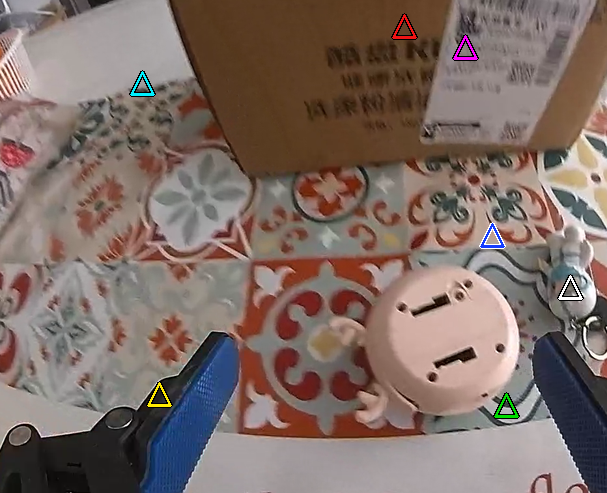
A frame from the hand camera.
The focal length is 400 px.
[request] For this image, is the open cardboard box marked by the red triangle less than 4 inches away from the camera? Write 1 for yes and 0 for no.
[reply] 0
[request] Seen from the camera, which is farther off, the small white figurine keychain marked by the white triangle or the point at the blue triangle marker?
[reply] the point at the blue triangle marker
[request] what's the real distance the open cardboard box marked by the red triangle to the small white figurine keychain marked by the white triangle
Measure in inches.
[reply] 6.0 inches
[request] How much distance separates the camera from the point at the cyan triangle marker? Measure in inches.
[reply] 14.5 inches
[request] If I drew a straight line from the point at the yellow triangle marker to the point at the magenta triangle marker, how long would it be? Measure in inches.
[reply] 7.5 inches
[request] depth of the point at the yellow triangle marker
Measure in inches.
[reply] 3.5 inches
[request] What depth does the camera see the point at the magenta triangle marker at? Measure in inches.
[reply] 6.6 inches
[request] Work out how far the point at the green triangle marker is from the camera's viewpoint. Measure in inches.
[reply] 6.7 inches
